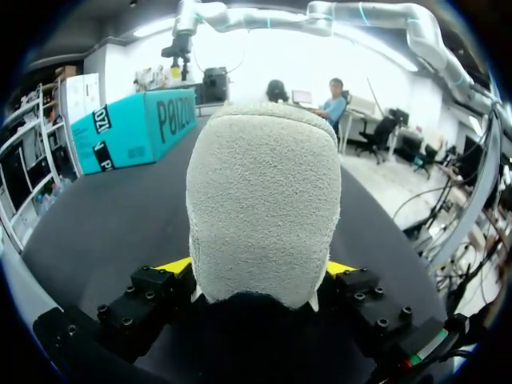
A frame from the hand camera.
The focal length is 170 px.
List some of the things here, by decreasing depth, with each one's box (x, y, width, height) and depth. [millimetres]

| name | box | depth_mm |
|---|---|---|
| computer monitor | [292, 90, 20, 14] | 2415 |
| black office chair | [356, 116, 41, 49] | 2332 |
| white desk | [339, 108, 42, 46] | 2321 |

